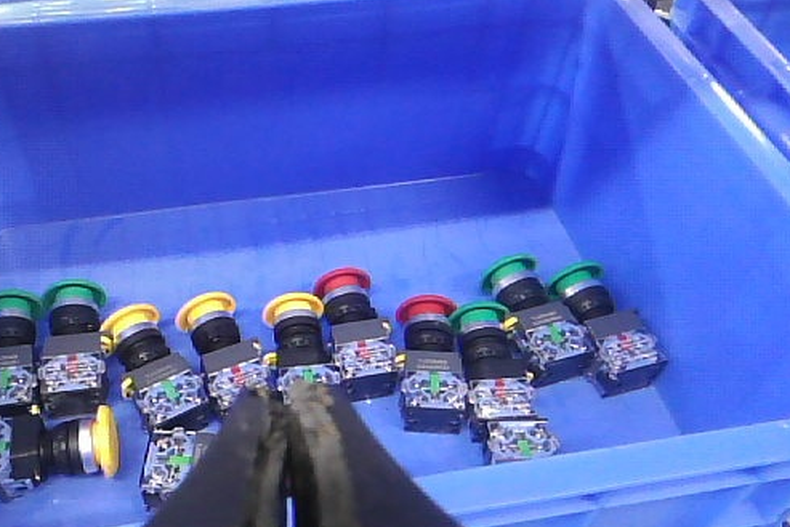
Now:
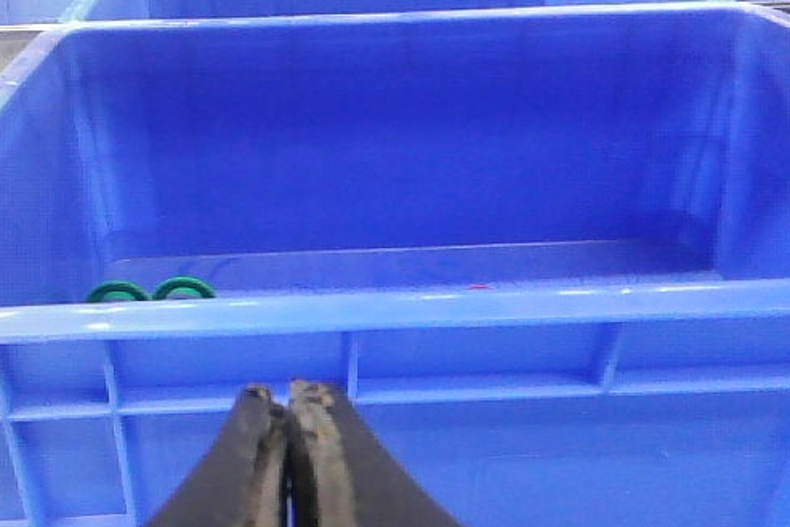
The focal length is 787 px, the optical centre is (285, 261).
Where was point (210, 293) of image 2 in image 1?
[98, 293]
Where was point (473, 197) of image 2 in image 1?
[342, 151]
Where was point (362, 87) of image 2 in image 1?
[230, 66]
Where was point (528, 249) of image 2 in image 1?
[392, 189]
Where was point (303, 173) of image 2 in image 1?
[177, 143]
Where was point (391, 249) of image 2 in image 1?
[268, 198]
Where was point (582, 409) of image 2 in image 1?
out of view
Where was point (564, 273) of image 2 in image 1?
[423, 218]
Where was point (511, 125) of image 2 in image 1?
[377, 89]
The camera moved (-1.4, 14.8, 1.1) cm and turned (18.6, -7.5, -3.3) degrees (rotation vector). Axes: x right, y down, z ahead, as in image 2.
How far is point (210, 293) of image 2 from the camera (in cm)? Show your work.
Same point in image 1: (98, 293)
Lens distortion: small
Without the rotation = (98, 293) rotated by (-18.6, 7.5, 3.3) degrees = (187, 550)
Parallax in y = 550 - 293 = 257 px
Pixels from centre = 550 - 261 = 289 px
Depth = (focal length · move down - pixels from centre · move ahead) / parallax = (787 · 14.8 - 289 · 1.1) / 257 = (11647.6 - 317.9) / 257 = 11329.7 / 257 = 44.1 cm
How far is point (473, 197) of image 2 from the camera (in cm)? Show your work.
Same point in image 1: (342, 151)
Lens distortion: small
Without the rotation = (342, 151) rotated by (-18.6, 7.5, 3.3) degrees = (448, 416)
Parallax in y = 416 - 197 = 219 px
Pixels from centre = 416 - 261 = 155 px
Depth = (focal length · move down - pixels from centre · move ahead) / parallax = (787 · 14.8 - 155 · 1.1) / 219 = (11647.6 - 170.5) / 219 = 11477.1 / 219 = 52.4 cm
